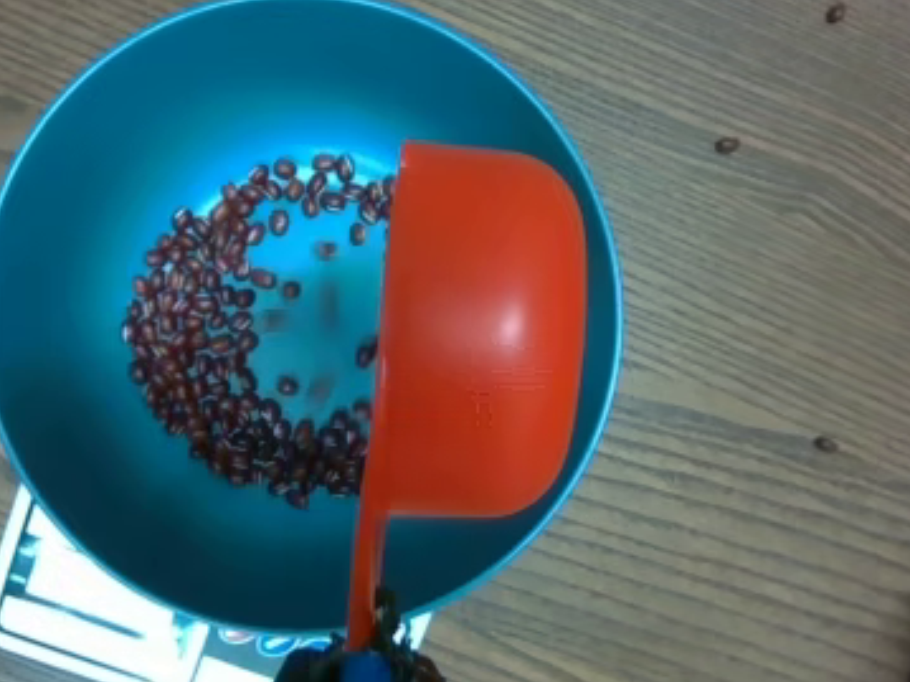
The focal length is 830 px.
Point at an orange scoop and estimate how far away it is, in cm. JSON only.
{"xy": [482, 318], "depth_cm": 10.6}
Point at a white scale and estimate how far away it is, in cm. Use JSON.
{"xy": [67, 617], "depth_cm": 29.3}
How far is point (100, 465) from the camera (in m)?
0.242
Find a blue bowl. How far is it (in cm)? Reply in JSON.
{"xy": [280, 72], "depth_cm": 23.9}
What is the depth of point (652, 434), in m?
0.324
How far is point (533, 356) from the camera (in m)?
0.108
